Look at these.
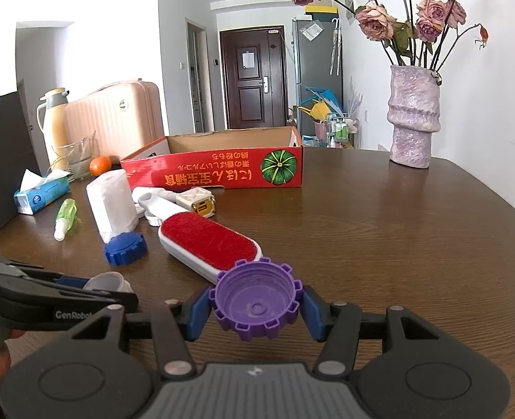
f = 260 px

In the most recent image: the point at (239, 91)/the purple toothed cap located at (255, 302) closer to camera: The purple toothed cap located at (255, 302)
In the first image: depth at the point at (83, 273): 0.8 feet
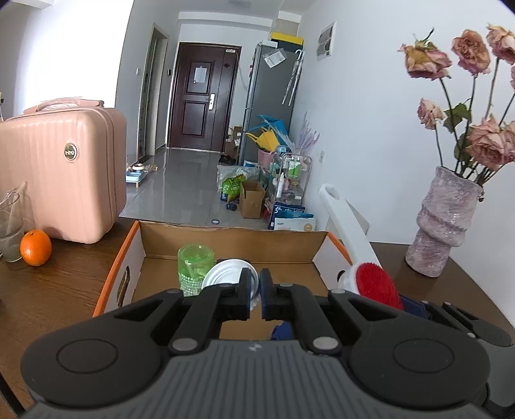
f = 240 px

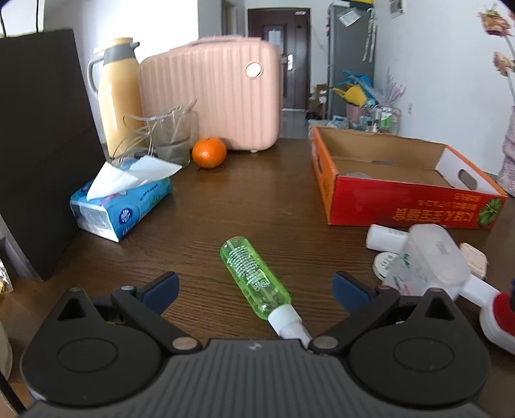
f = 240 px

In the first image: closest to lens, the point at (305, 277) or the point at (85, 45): The point at (305, 277)
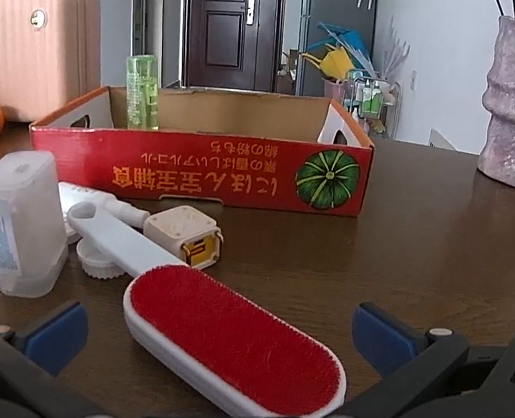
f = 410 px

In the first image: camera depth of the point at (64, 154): 2.3 feet
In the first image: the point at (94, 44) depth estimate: 7.9 feet
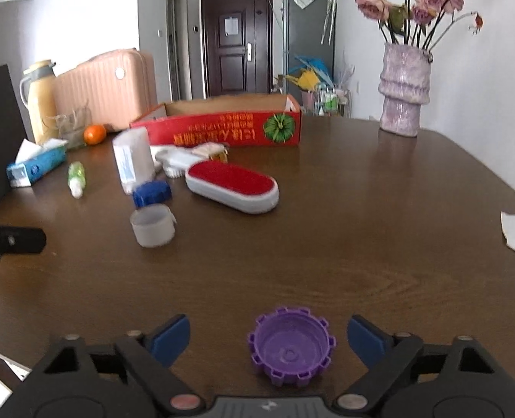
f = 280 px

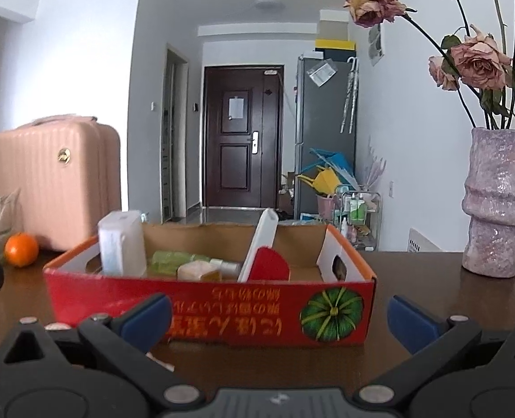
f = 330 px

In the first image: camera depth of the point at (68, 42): 7.8 feet
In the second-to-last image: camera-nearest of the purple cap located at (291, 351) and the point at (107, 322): The purple cap located at (291, 351)
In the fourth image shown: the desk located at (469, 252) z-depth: 1.2 feet
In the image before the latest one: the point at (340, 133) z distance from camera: 2.0 feet
